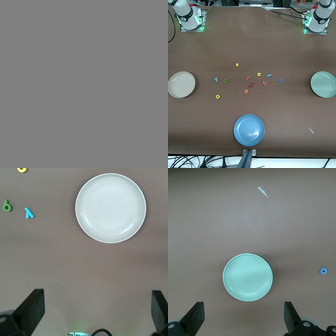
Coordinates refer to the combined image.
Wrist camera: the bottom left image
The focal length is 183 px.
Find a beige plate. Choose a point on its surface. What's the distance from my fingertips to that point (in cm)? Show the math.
Where the fingertips would meet: pixel (99, 294), depth ≈ 16.4 cm
Beige plate: pixel (110, 207), depth ≈ 53.1 cm
Forward = object depth − fingertip depth = 53.1 − 16.4 = 36.7 cm
Right of the fingertips ≈ 0.8 cm
Down from the fingertips ≈ -11.9 cm
Straight-line distance = √(forward² + right² + down²) = √(36.7² + 0.8² + (-11.9)²) = 38.6 cm
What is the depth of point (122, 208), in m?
0.531
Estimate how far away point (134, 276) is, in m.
0.592
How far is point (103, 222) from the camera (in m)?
0.542
